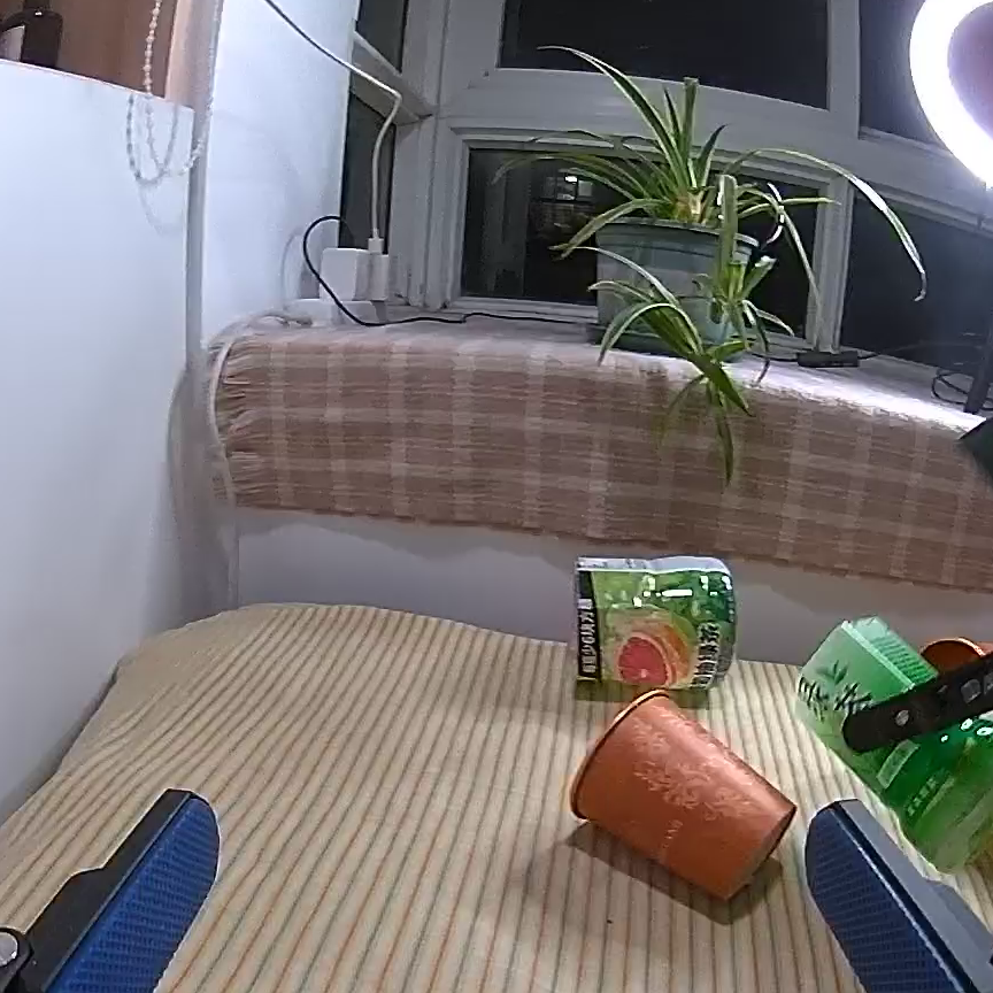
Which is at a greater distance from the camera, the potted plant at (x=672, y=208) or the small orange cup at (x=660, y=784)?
The potted plant.
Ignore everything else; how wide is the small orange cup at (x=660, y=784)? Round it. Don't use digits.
Six centimetres.
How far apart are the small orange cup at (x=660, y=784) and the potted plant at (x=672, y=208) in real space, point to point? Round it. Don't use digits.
Forty-eight centimetres.
